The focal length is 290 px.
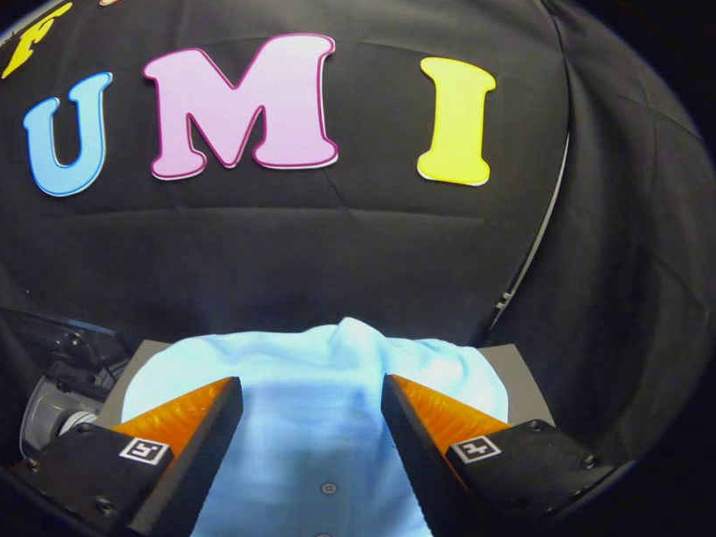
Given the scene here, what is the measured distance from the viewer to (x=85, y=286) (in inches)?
20.04

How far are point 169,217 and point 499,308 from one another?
885 mm

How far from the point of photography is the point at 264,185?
0.487 metres

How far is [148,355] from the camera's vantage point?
8.30 inches

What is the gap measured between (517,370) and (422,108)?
19.79 inches

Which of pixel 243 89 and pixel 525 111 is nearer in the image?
pixel 243 89

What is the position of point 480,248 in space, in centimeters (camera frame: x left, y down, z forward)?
(-29.3, -5.4, 64.5)

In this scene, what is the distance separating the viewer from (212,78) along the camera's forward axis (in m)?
0.352

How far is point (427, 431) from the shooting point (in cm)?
9.5

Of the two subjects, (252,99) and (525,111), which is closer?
(252,99)

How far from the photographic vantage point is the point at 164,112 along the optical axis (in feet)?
1.192

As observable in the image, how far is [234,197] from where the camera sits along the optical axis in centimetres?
48.7

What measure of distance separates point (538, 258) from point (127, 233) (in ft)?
3.298

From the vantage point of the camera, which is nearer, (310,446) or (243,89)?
(310,446)

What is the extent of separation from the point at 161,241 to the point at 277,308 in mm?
312

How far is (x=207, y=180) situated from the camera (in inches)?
18.04

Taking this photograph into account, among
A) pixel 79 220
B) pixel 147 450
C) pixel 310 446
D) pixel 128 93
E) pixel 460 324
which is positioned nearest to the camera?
pixel 147 450

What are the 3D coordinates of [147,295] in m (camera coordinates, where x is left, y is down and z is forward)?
(0.502, 0.078, 0.560)

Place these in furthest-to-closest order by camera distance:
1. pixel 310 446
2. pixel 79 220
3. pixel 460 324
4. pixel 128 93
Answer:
pixel 460 324, pixel 79 220, pixel 128 93, pixel 310 446

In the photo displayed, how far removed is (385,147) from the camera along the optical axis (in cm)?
48.9

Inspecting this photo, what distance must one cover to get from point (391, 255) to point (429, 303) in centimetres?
19.7

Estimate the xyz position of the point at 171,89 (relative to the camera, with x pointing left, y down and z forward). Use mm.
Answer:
(320, -380, 341)

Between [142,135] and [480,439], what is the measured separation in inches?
25.26
